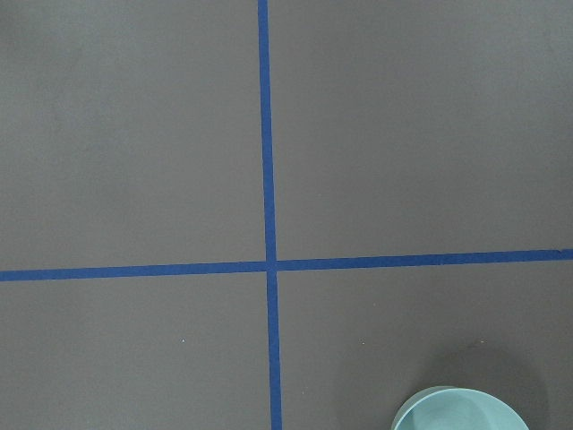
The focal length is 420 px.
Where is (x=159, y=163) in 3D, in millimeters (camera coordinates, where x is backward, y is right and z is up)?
(-410, -125, 53)

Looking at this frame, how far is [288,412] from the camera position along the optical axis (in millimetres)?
383

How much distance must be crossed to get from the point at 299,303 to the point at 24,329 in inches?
10.58

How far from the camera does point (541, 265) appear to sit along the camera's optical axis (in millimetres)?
384

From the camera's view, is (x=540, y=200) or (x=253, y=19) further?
(x=253, y=19)

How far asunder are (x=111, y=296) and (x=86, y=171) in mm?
126

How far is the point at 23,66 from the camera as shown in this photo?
0.427 meters

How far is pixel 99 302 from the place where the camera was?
401 mm

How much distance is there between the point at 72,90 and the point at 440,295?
414mm

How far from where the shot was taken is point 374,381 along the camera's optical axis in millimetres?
382

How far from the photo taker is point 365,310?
1.271ft

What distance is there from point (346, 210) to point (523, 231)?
165mm

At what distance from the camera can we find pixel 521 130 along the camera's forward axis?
39.6 cm

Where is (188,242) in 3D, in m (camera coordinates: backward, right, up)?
(-0.402, -0.095, -0.025)

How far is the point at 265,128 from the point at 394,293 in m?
0.200

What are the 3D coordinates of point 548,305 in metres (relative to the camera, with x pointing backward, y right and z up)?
(-0.381, 0.241, -0.082)

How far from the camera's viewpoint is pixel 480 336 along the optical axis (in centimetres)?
38.0

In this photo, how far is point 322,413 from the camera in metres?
0.382

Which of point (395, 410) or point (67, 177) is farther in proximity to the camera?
point (67, 177)

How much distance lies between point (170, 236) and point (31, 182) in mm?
153

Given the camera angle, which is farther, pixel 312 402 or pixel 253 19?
pixel 253 19
